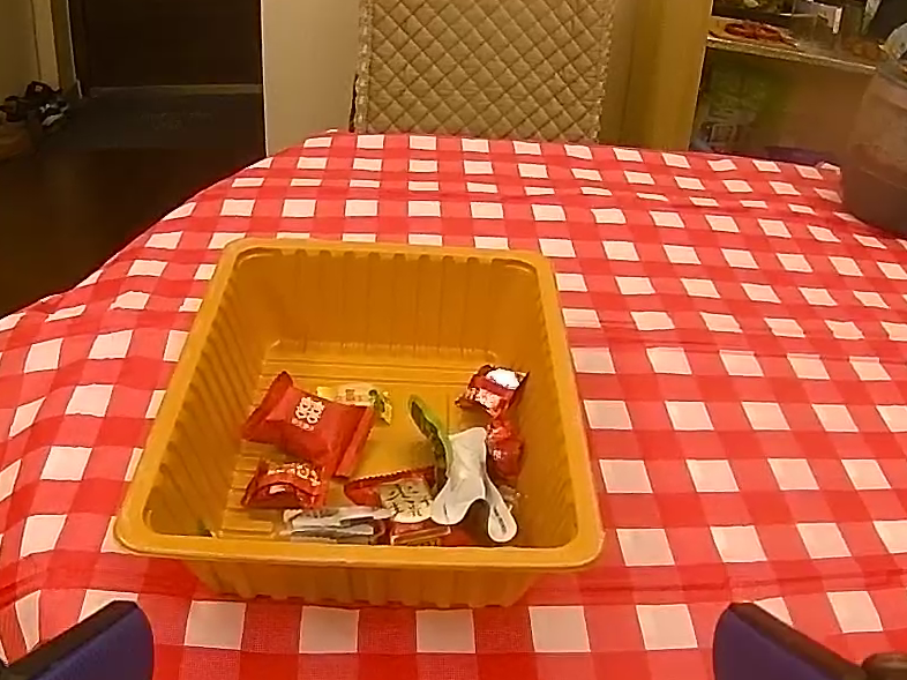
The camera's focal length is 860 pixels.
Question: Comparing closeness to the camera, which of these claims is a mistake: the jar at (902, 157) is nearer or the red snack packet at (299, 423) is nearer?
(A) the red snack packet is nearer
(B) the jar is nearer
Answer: (B) the jar is nearer

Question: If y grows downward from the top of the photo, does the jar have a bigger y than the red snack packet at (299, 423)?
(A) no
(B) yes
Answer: (A) no

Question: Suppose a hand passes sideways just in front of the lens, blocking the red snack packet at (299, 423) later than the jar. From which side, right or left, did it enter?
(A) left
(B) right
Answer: (B) right

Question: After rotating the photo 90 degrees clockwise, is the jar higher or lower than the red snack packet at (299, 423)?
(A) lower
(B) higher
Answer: (A) lower

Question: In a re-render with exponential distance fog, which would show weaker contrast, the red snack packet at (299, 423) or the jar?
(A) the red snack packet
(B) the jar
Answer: (B) the jar

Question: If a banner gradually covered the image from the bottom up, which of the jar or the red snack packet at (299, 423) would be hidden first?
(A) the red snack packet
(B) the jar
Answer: (A) the red snack packet

